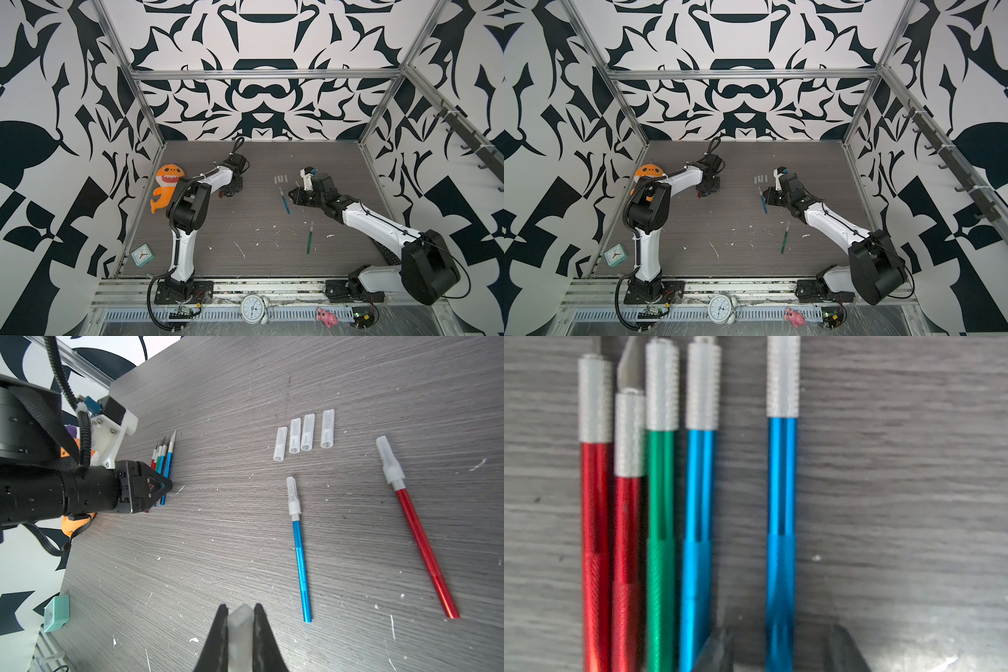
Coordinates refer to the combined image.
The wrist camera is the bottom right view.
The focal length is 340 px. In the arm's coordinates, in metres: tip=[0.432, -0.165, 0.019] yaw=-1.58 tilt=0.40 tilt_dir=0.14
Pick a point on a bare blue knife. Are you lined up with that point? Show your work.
Bare blue knife: at (781, 482)
Going straight down, the gripper lands at: (774, 650)
Offset right in the picture ≈ 0.003 m
Offset up in the picture ≈ 0.046 m
Picture right, in the arm's axes = (cos(yaw), sin(yaw)) = (cos(-1.58), sin(-1.58)) = (-0.009, -1.000)
Picture up, in the arm's axes = (-sin(yaw), cos(yaw)) = (1.000, -0.009)
Move = offset right * picture right + offset up * picture up = 0.003 * (-0.009, -1.000) + 0.046 * (1.000, -0.009) = (0.046, -0.003) m
New position = tip + move = (0.432, -0.165) + (0.046, -0.003) = (0.478, -0.168) m
Length of the move = sqrt(0.046^2 + (-0.003)^2) = 0.046 m
Lined up (within 0.02 m)? 0.046 >= 0.02, so no
